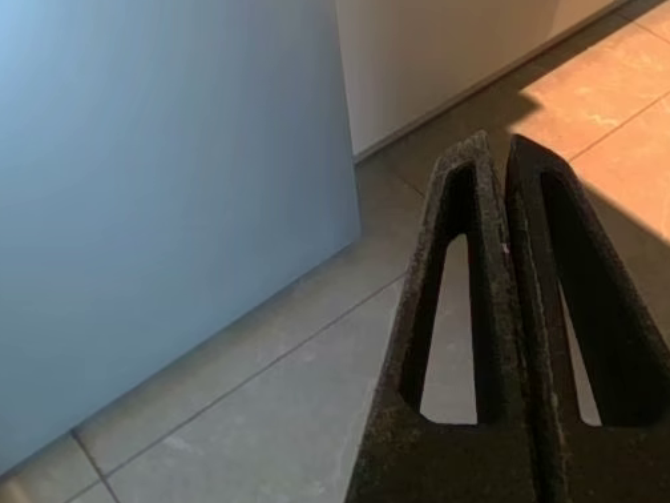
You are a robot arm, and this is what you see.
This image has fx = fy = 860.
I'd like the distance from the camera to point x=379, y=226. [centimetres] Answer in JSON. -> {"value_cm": 130.2}
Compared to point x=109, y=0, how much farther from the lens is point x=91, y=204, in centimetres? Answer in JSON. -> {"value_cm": 12.9}
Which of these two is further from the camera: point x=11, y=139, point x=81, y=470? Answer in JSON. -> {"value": "point x=81, y=470"}
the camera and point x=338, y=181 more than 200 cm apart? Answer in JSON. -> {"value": false}
